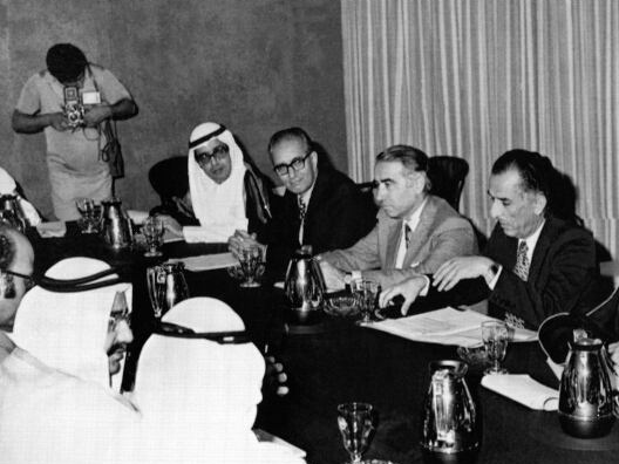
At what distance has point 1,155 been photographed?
7.28m

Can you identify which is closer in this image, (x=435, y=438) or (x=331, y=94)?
(x=435, y=438)

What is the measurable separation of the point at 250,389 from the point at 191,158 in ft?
13.1

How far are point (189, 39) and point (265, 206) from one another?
8.05 ft

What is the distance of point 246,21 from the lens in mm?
8116

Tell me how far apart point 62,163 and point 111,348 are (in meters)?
4.64

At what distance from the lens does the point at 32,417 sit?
2.22m

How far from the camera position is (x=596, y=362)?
8.12 ft

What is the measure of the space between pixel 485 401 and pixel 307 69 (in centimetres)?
593

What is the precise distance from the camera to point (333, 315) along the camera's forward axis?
12.1 feet

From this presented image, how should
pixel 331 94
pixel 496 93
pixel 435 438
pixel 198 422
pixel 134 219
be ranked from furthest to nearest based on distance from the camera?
pixel 331 94
pixel 496 93
pixel 134 219
pixel 435 438
pixel 198 422

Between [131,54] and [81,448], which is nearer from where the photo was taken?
[81,448]

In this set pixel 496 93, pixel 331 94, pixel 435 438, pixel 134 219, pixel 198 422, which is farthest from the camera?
pixel 331 94

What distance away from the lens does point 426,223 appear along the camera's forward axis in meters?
4.46

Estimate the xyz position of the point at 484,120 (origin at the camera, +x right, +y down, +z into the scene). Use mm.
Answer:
(1153, -736, 7119)

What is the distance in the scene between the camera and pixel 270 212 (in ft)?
20.0

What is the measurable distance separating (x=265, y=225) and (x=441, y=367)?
3.25 m

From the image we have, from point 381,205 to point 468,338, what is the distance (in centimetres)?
129

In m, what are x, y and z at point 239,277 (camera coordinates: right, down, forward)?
(-0.28, 0.18, 4.29)

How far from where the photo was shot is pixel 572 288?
12.4 ft

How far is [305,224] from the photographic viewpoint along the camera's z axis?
5110 millimetres

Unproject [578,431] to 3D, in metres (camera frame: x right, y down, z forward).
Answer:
(0.62, 0.46, 2.47)

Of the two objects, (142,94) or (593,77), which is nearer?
(593,77)
